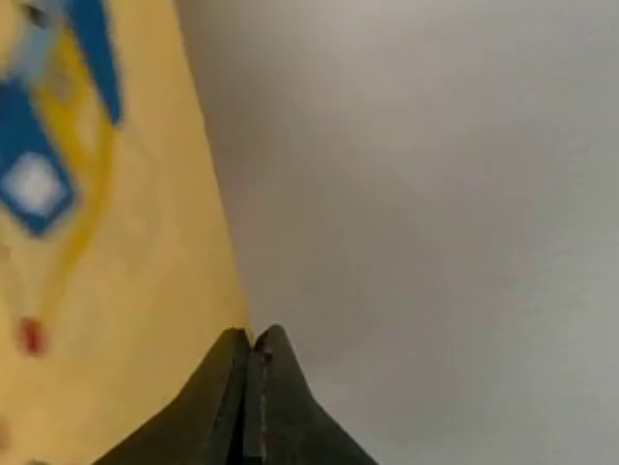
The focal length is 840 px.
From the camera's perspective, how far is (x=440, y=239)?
251 millimetres

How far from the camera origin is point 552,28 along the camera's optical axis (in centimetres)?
22.2

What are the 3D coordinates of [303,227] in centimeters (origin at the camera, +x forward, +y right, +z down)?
(26.1, -0.2, -0.2)

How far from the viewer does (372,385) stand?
0.274m

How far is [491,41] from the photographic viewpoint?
227 millimetres

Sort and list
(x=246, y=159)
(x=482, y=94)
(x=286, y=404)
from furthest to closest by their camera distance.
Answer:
(x=246, y=159), (x=482, y=94), (x=286, y=404)

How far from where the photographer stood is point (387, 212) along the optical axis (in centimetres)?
25.2

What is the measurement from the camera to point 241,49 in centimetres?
24.6

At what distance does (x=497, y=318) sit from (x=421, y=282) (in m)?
0.025

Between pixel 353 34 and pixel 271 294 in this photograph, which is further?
pixel 271 294

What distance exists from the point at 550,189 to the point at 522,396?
0.222 feet

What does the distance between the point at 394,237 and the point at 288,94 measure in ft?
0.175

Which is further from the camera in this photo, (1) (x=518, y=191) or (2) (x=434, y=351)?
(2) (x=434, y=351)

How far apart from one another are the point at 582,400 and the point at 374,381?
0.210 ft

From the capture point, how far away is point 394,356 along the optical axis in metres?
0.268

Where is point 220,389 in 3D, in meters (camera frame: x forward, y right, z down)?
(0.109, -0.012, 0.021)

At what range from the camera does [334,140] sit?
24.9cm

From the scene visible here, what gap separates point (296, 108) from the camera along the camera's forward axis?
248mm

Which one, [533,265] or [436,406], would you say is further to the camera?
[436,406]

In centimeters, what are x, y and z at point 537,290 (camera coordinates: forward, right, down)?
(24.8, 6.7, 1.7)

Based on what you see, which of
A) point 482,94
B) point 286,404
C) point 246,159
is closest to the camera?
point 286,404

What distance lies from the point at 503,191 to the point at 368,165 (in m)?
0.040
